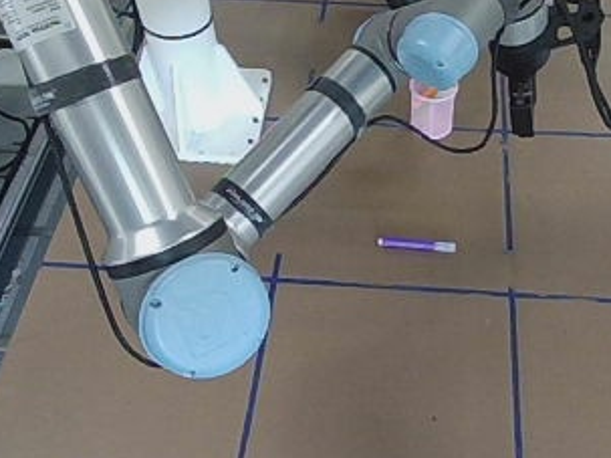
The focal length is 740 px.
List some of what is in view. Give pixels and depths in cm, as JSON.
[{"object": "pink mesh pen holder", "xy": [432, 111], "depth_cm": 141.9}]
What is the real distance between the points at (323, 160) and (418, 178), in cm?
56.4
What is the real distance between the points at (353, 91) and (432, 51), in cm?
12.9
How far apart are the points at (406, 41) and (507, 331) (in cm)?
56.8
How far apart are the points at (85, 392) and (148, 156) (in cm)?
61.4
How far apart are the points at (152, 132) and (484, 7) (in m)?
0.359
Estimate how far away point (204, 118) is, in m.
1.434
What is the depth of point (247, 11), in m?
1.697
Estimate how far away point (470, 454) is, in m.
1.074
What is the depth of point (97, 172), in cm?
62.6
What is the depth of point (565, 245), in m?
1.301
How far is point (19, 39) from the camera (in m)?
0.591
